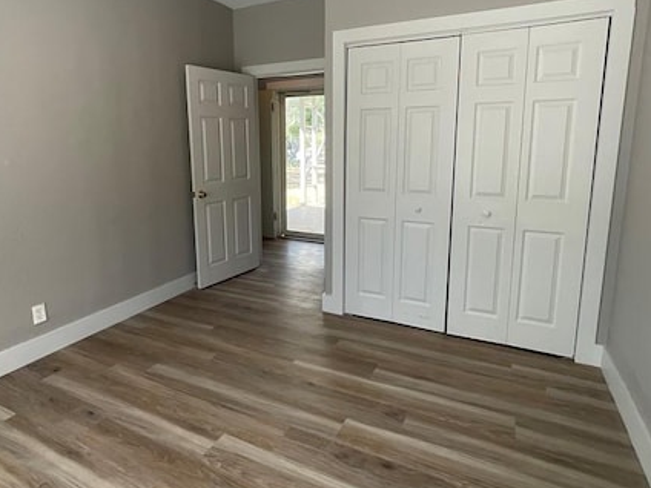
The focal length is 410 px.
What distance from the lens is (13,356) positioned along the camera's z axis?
2.36m

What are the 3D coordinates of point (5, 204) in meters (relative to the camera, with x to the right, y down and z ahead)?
(-1.84, -0.23, 2.20)

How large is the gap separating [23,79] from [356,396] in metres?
2.61

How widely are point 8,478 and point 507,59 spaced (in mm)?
3197

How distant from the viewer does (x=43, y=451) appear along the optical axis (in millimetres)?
1801

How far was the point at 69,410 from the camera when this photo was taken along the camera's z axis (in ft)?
6.78

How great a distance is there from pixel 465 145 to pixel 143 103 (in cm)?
237

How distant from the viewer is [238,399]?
220 centimetres

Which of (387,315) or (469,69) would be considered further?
(387,315)

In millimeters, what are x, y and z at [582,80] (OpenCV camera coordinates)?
(1409, -916, 2257)

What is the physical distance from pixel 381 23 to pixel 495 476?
8.27ft

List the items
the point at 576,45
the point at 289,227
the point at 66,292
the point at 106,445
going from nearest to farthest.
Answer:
the point at 106,445
the point at 576,45
the point at 66,292
the point at 289,227

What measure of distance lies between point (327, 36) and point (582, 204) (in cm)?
193

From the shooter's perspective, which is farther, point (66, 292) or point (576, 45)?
point (66, 292)

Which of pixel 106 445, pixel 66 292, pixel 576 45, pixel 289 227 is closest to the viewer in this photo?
pixel 106 445

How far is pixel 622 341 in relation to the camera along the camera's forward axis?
7.43 ft

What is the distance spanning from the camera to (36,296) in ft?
8.03

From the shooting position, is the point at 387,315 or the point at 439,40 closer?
the point at 439,40

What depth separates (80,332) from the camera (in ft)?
9.01

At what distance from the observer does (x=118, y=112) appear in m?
2.78

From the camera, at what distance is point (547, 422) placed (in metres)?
2.10

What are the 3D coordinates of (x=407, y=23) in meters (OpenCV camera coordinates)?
(0.52, -1.42, 2.50)

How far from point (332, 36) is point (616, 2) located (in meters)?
1.60
